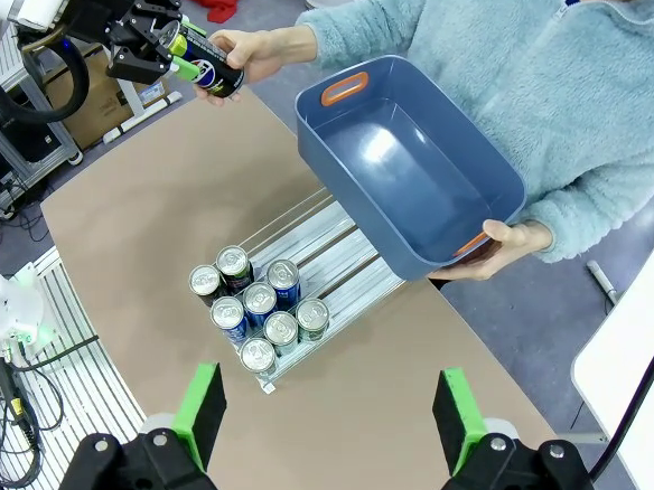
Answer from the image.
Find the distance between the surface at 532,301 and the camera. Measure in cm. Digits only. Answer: 177.9
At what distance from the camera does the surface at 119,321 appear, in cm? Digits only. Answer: 71.6
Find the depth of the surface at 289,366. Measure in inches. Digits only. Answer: 27.6
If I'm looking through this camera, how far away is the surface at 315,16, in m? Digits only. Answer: 0.552
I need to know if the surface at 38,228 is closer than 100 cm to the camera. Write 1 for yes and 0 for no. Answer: 0
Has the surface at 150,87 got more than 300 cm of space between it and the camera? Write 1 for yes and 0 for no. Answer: 0
